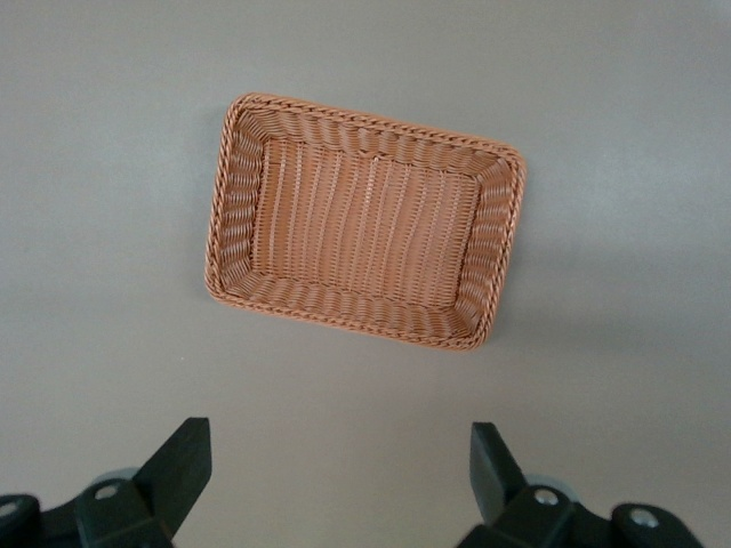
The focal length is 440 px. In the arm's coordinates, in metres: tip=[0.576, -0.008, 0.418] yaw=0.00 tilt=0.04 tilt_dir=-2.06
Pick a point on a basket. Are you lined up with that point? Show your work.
Basket: pixel (356, 222)
Where the gripper would land: (367, 287)
Gap right in the image ≈ -0.011 m
Gap up in the image ≈ 0.085 m
Image right, in the arm's axes = (cos(yaw), sin(yaw)) = (cos(0.00), sin(0.00)) = (1.000, 0.000)
Image up, in the arm's axes = (-sin(yaw), cos(yaw)) = (0.000, 1.000)
Move = gap right · image right + gap up · image up = -0.011 · (1.000, 0.000) + 0.085 · (0.000, 1.000) = (-0.011, 0.085) m
New position = tip + move = (0.576, -0.008) + (-0.011, 0.085) = (0.565, 0.077) m
Distance to move = √((-0.011)² + 0.085²) = 0.086 m
Lined up (within 0.02 m)? 0.086 ≥ 0.02, so no
